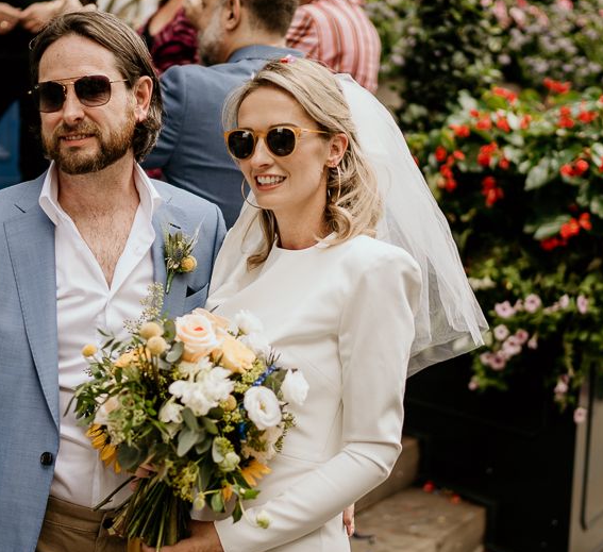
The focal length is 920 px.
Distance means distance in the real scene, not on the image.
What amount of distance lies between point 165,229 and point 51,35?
54 cm

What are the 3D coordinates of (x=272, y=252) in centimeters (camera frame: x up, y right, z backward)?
(6, -7, -221)

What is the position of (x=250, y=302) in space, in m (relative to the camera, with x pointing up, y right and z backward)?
(-0.06, -0.12, -2.13)

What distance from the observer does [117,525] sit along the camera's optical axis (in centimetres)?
204

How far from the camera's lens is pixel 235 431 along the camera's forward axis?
1.87 meters

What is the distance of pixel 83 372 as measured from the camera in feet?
7.03

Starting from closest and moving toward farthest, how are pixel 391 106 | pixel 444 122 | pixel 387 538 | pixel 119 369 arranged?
pixel 119 369 < pixel 387 538 < pixel 444 122 < pixel 391 106

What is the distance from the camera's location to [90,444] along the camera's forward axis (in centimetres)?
216

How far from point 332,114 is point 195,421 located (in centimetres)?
78

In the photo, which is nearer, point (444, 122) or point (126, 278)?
point (126, 278)

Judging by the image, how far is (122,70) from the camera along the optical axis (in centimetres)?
225

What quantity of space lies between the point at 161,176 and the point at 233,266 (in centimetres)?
126

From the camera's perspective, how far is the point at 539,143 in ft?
14.0

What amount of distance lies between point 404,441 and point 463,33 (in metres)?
2.73

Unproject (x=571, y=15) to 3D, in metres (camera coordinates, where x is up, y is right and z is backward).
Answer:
(2.04, 2.11, -7.30)

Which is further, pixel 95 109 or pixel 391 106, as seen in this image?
pixel 391 106

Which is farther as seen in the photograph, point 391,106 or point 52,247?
point 391,106

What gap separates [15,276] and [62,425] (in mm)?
368

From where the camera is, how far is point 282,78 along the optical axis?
81.4 inches

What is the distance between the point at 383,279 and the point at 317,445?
39cm

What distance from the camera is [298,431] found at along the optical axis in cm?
202

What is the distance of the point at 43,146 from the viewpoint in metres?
2.27

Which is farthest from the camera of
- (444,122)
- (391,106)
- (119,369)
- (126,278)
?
(391,106)
